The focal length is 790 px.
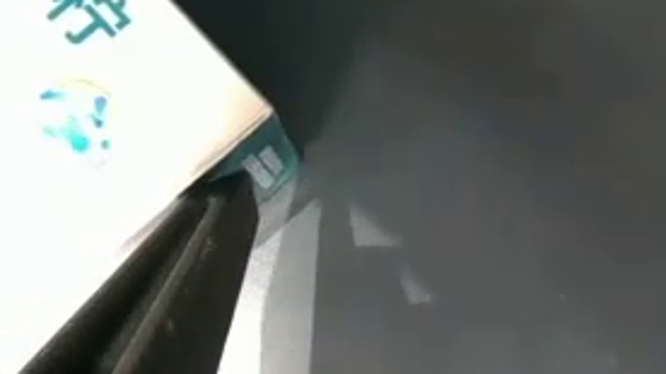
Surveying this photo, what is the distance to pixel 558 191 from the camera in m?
0.181

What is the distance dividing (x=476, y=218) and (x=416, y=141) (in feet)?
0.075

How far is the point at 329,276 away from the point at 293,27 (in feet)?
0.191

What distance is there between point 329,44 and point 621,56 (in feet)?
0.227

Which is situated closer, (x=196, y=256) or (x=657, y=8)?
(x=196, y=256)

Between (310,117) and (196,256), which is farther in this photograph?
(310,117)

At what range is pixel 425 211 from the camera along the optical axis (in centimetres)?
18.4

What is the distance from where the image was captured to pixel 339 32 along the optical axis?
0.622 feet

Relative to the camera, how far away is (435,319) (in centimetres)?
18.2

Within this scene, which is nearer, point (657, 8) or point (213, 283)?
point (213, 283)

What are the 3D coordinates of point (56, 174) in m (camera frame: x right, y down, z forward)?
(-0.037, -0.001, 0.119)

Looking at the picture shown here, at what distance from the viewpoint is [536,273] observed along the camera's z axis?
0.180 metres

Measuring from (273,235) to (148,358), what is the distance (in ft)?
0.311

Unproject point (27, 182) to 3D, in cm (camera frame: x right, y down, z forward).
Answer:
(-4.1, 0.0, 12.0)

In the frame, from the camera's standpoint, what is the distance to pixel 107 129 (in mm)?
119

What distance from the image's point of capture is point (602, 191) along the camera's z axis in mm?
180

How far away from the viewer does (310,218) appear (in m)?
0.187

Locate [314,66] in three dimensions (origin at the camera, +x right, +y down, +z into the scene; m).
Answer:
(-0.003, -0.028, 0.189)

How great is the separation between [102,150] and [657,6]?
0.432 ft

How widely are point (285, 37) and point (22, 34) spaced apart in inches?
3.06

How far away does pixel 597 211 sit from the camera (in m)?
0.180
